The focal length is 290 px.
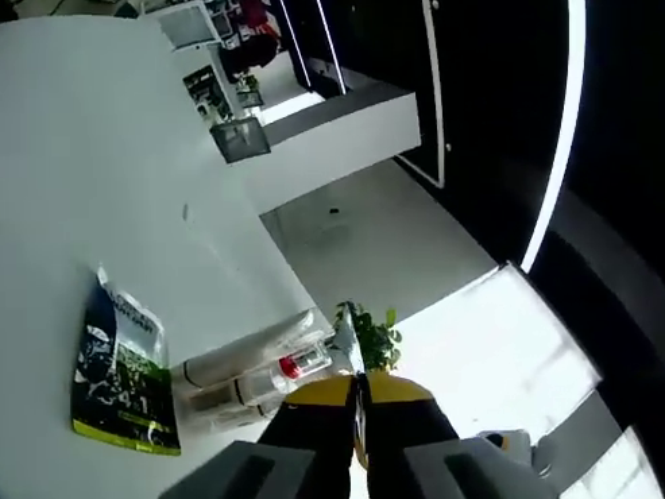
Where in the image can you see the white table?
(69,162)

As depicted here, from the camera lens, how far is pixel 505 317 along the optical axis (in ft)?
7.919

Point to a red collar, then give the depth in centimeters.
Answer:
(290, 367), 28.5 centimeters

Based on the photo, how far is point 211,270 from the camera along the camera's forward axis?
0.504m

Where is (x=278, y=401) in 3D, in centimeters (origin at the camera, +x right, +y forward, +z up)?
(-5.7, 25.3, -15.2)

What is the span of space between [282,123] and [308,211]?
125.0 cm

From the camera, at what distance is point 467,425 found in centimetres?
191.5

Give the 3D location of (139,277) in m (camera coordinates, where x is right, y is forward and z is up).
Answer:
(-0.230, 0.281, -0.034)

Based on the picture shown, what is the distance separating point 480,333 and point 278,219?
9.553ft

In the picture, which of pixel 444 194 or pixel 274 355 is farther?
pixel 444 194

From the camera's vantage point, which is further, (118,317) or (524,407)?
(524,407)

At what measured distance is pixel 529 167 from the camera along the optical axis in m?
2.125

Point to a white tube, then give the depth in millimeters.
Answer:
(244,351), 241 millimeters

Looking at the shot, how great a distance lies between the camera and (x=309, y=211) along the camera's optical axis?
12.592 feet

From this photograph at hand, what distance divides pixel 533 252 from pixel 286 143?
2.611 meters

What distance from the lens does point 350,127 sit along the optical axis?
9.354ft

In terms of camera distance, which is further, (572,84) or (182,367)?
(572,84)

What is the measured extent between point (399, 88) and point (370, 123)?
0.682 metres

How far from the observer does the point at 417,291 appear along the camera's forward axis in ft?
9.250

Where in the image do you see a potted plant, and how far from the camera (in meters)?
[374, 339], 1.112 meters

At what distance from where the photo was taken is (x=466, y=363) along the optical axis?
228.7 cm
